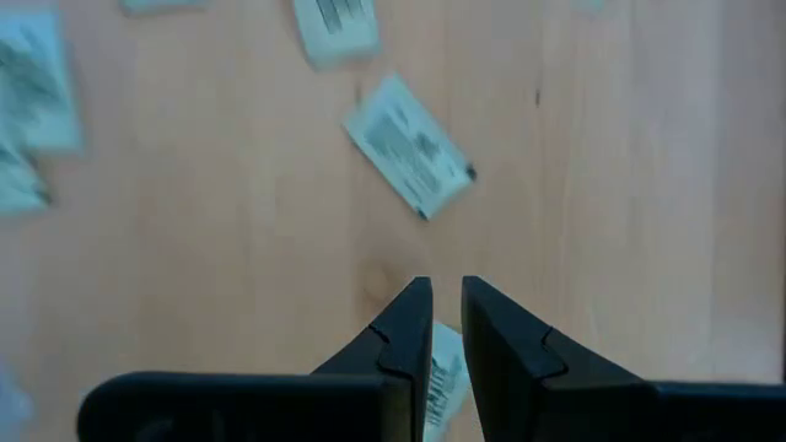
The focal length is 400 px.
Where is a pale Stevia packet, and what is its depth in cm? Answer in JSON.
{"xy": [394, 129], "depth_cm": 18.6}
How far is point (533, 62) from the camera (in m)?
0.19
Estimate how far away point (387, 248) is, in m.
0.19
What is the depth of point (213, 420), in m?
0.04
